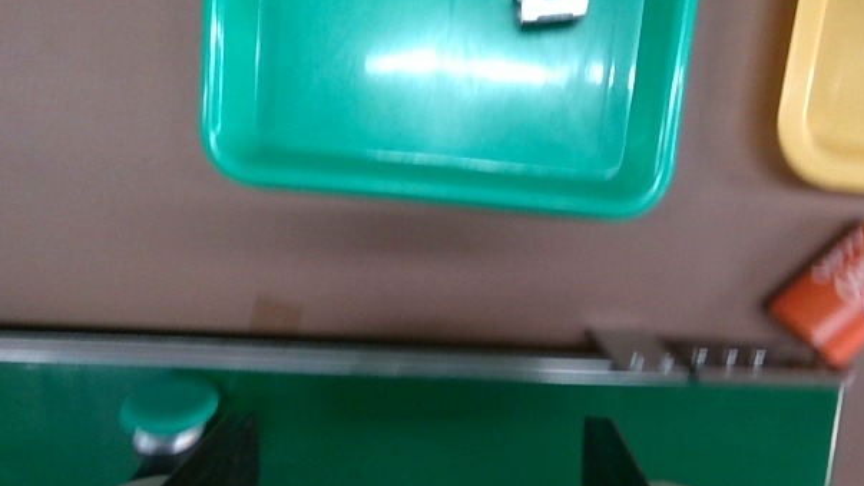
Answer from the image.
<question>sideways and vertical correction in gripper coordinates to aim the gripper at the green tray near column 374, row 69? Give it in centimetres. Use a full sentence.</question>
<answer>Aligning the claw with the green tray near column 374, row 69 in the gripper's frame takes 3.7 cm to the left and 13.1 cm up.</answer>
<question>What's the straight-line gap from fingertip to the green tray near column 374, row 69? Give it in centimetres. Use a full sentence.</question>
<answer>Measured from the fingertips, the green tray near column 374, row 69 is 21.2 cm away.</answer>
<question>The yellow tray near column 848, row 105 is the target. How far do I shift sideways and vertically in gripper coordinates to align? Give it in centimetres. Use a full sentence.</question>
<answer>The sideways and vertical offset from the gripper's axis to the yellow tray near column 848, row 105 is 23.0 cm to the right and 11.2 cm up.</answer>
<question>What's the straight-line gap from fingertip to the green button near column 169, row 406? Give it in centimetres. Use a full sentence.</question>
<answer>Measured from the fingertips, the green button near column 169, row 406 is 16.3 cm away.</answer>
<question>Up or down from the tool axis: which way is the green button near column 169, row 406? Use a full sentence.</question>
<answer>In gripper coordinates, the vertical direction toward the green button near column 169, row 406 is down.</answer>
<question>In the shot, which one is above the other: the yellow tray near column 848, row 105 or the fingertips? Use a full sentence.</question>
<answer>The yellow tray near column 848, row 105 appears above the fingertips in the shot.</answer>
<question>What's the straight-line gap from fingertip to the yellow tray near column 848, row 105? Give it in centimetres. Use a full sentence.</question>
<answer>Measured from the fingertips, the yellow tray near column 848, row 105 is 29.9 cm away.</answer>
